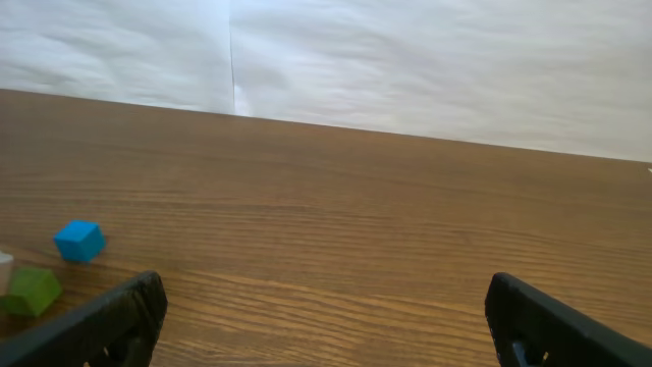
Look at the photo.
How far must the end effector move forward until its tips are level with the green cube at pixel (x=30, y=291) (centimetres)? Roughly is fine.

about 11 centimetres

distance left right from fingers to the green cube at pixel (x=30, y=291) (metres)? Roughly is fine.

left by 0.23 metres

